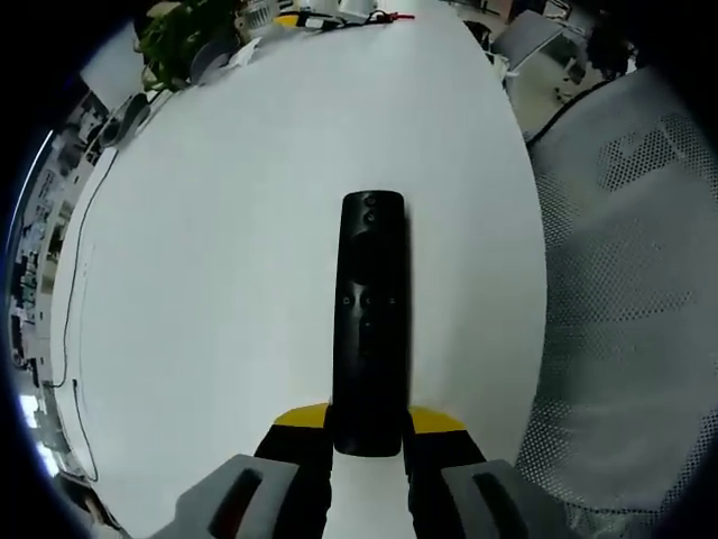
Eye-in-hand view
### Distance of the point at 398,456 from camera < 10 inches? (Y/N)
Y.

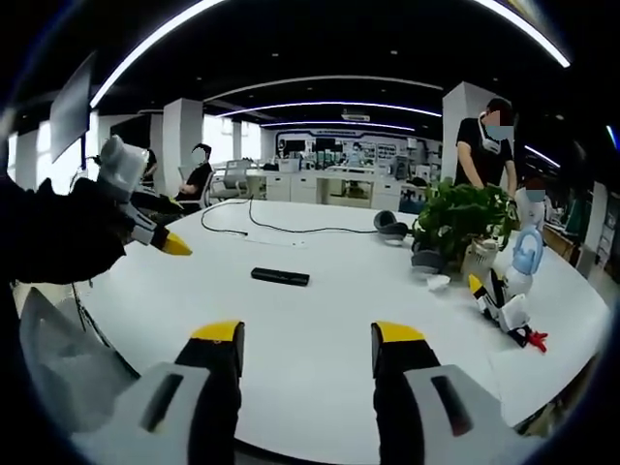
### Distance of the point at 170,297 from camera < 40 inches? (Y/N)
Y.

